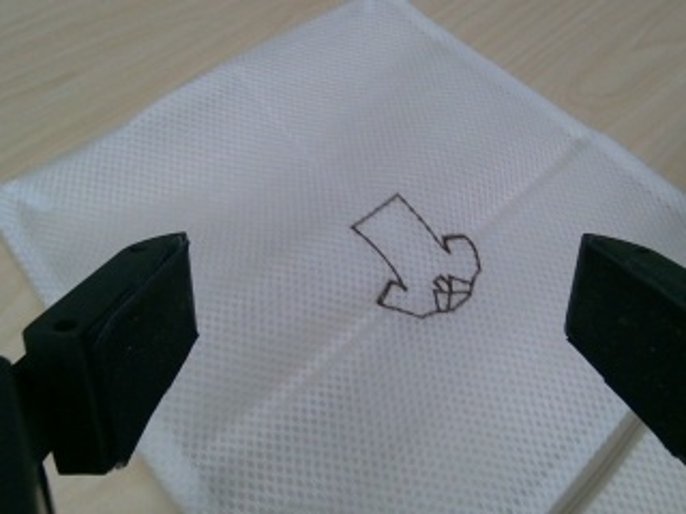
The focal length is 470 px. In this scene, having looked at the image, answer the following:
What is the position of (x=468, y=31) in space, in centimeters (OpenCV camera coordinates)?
(9.1, -16.4, 33.4)

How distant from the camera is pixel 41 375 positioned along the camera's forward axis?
67 mm

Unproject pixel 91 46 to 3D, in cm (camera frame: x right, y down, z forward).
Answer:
(-16.7, -14.0, 31.0)

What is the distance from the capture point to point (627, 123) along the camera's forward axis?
0.30m

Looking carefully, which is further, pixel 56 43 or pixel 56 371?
pixel 56 43

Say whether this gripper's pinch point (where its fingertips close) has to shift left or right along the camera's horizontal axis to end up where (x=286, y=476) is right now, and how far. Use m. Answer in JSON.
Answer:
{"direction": "left", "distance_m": 0.036}

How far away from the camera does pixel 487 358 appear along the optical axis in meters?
0.22

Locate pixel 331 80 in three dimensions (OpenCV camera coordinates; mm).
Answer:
(-7, -115, 304)

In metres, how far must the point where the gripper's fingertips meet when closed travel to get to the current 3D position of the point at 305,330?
0.12

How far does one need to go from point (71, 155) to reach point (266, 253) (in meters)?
0.13

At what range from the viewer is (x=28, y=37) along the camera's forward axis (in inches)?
12.28

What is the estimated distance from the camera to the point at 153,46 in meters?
0.31

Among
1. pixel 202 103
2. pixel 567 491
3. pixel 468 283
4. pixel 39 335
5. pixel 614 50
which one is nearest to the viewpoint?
pixel 39 335

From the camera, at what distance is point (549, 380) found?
8.60 inches

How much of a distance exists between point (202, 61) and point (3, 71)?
0.407ft

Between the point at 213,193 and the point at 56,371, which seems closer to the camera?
the point at 56,371

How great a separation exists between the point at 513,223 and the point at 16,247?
265 mm

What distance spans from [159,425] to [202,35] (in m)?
0.25

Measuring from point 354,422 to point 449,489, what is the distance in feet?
0.16

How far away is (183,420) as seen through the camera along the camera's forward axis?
0.21m

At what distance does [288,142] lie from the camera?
0.28 meters

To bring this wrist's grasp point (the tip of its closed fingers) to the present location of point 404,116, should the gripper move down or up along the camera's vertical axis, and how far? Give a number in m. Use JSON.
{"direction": "up", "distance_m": 0.090}

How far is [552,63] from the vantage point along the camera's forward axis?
0.32m

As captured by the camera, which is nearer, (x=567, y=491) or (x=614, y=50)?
(x=567, y=491)

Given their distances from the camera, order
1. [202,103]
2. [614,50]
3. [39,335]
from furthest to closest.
[614,50], [202,103], [39,335]

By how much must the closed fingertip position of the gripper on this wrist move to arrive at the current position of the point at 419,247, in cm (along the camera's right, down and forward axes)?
(2.9, -0.7, 13.8)

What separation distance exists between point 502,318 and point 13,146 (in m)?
0.29
